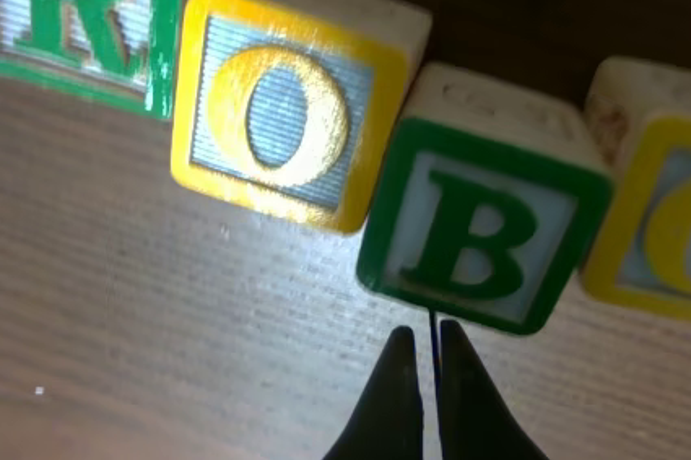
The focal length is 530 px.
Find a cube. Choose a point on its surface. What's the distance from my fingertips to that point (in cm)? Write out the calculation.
Where the fingertips would meet: at (410, 368), depth ≈ 9.5 cm
Cube: at (493, 190), depth ≈ 6.9 cm
Ahead = object depth - fingertip depth = 6.9 - 9.5 = -2.6 cm
Right of the fingertips ≈ 1.1 cm
Down from the fingertips ≈ -3.3 cm
Distance = √(ahead² + right² + down²) = √((-2.6)² + 1.1² + (-3.3)²) = 4.3 cm
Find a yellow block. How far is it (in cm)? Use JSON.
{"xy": [656, 215], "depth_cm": 7.1}
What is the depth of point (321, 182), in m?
0.074
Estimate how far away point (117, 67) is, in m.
0.071
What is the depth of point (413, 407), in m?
0.069
